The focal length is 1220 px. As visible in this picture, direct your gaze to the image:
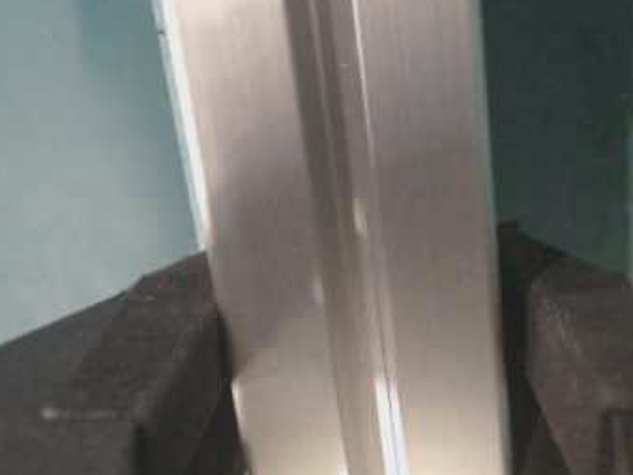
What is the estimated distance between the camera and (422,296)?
0.129 meters

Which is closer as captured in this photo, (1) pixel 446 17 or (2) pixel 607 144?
(1) pixel 446 17

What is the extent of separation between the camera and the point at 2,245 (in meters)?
0.194

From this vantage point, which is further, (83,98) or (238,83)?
(83,98)

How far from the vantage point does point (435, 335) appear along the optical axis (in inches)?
5.13

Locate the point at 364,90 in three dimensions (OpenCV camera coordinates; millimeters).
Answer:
(5, -15, 122)

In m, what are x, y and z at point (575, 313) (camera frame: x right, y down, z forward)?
(0.026, 0.007, 0.120)

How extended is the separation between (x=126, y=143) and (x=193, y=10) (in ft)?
0.226

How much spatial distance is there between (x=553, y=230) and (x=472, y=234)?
0.059 meters

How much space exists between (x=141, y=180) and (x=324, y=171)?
0.218 feet

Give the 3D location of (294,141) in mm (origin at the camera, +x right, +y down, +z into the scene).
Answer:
(-2, -10, 122)

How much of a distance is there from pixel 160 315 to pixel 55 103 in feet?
0.235

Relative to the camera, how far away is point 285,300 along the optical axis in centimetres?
12.8

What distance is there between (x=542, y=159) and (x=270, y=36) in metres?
0.071

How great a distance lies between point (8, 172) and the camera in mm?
189

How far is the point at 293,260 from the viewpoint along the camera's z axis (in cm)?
12.7

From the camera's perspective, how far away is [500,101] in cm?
17.4

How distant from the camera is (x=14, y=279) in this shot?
0.646 feet

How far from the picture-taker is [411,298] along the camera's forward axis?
0.129m

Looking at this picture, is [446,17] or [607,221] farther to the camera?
[607,221]
